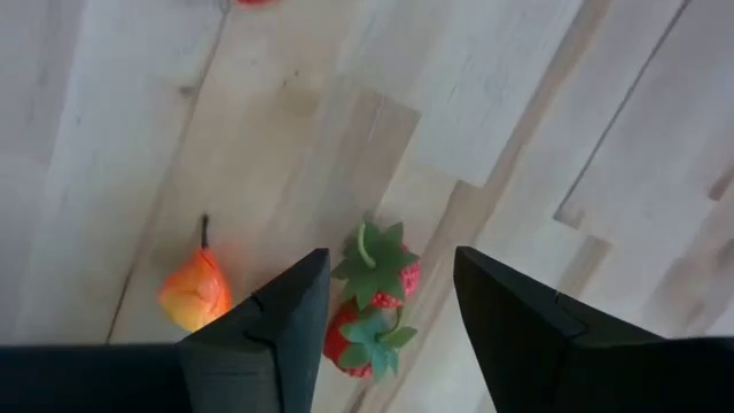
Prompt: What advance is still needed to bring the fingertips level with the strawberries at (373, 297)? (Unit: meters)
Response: Around 0.046 meters

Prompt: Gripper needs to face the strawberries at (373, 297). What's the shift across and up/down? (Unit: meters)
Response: Left by 0.007 meters / down by 0.041 meters

